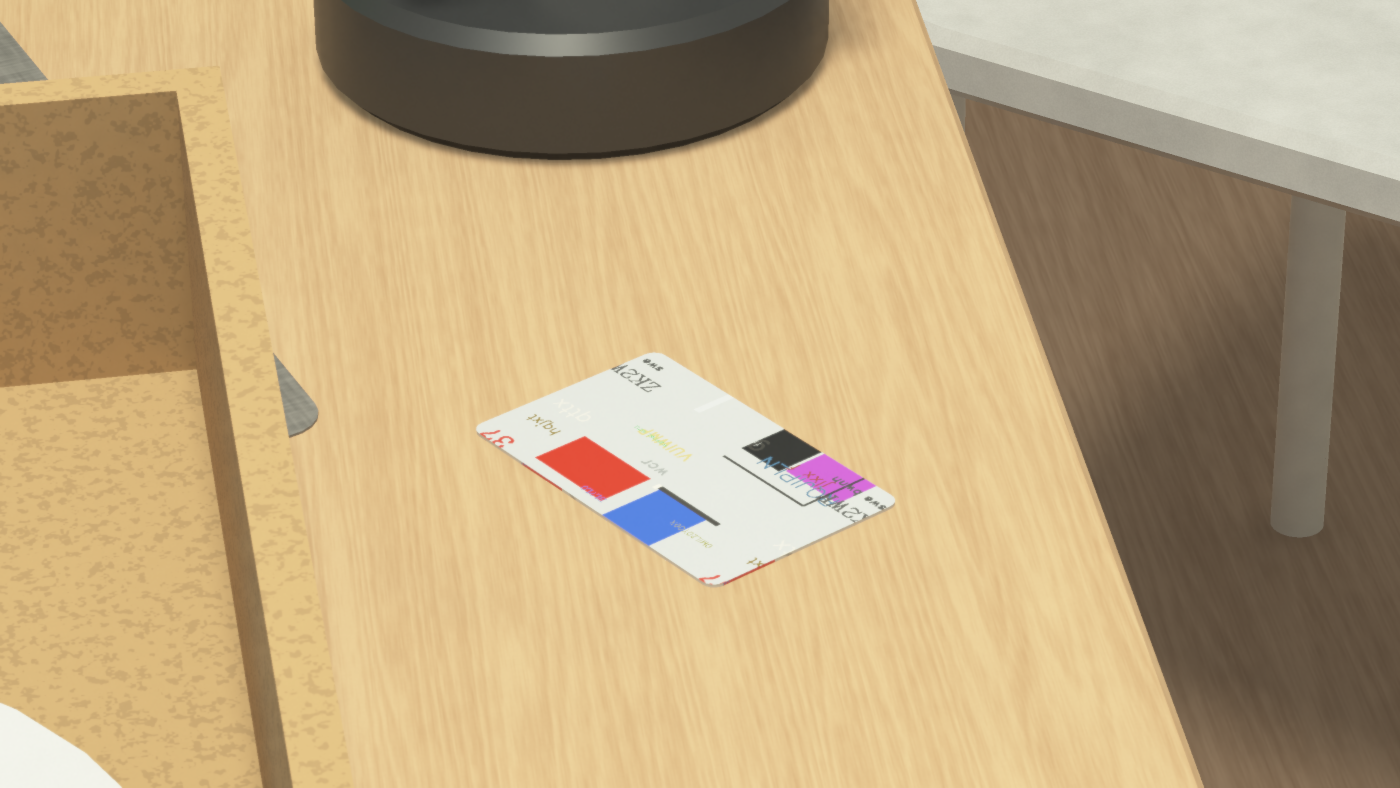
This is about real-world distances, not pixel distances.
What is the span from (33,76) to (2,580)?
0.243 m

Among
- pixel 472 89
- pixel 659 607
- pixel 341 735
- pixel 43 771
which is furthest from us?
pixel 472 89

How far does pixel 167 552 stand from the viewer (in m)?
1.019

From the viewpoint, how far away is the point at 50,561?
1016 millimetres

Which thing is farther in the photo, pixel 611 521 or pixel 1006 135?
pixel 1006 135

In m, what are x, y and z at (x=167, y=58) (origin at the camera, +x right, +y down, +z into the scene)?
(-0.139, -0.087, 1.229)

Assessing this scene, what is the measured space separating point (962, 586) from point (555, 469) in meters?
0.100

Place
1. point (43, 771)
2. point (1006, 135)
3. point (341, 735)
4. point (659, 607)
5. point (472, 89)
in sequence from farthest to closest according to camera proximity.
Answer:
point (1006, 135)
point (472, 89)
point (659, 607)
point (43, 771)
point (341, 735)

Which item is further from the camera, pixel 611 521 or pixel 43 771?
pixel 611 521

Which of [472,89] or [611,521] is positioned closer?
[611,521]

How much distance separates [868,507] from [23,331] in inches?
7.79

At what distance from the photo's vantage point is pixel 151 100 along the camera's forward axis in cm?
104.8

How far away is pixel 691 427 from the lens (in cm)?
106.7

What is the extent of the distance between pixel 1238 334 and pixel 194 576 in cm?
170.3

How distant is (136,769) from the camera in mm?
950

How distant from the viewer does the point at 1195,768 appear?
0.956 m

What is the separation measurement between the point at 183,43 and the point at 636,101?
0.455 ft

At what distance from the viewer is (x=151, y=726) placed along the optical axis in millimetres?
963

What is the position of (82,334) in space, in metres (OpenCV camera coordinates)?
(-0.141, -0.014, 1.076)

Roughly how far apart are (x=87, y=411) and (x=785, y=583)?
171mm

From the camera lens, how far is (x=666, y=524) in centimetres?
103.2

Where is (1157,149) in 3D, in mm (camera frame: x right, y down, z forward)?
(187, -100, 1927)

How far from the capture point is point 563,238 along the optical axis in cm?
114.5
